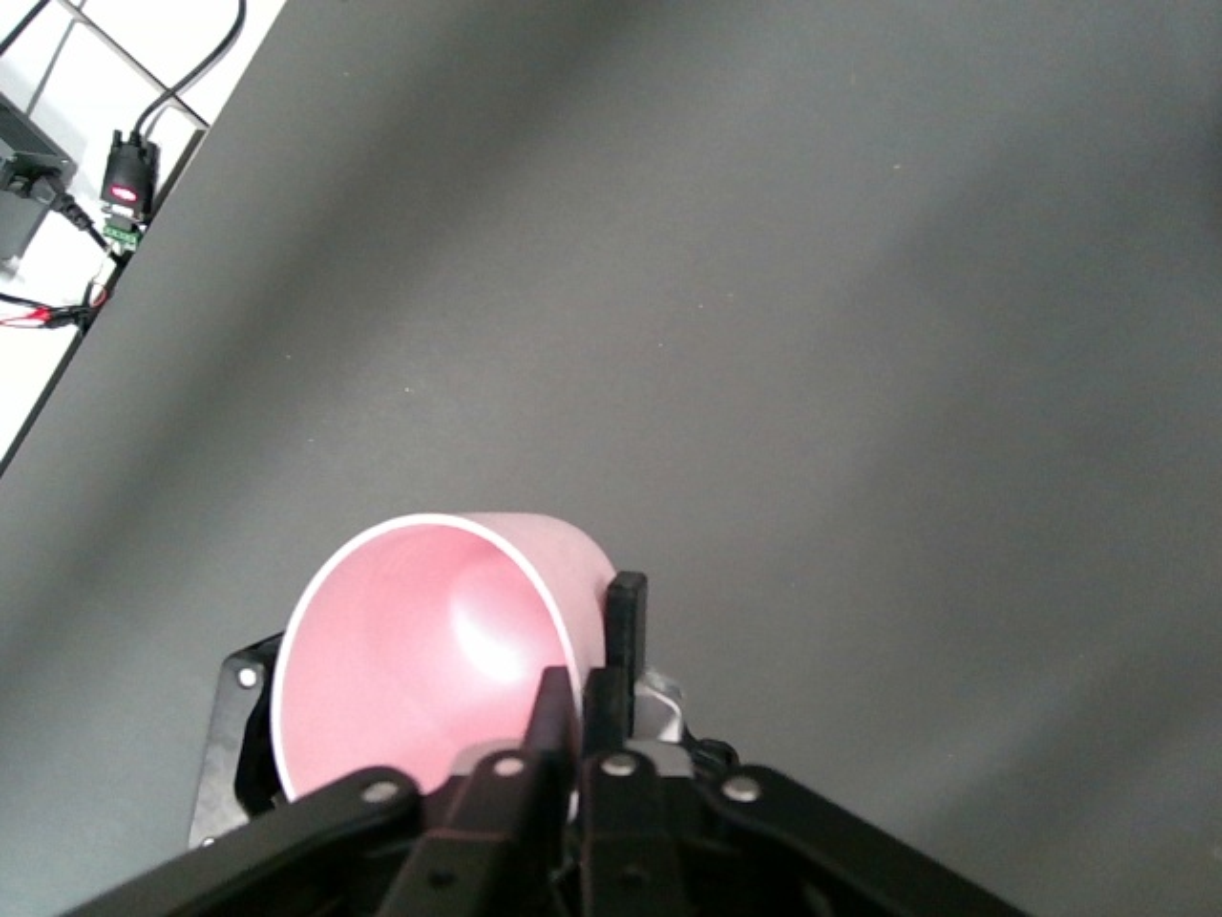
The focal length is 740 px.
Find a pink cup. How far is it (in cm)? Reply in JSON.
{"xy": [422, 635], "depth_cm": 21.0}
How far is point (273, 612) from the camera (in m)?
0.69
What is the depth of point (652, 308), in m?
0.56
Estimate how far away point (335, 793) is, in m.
0.11
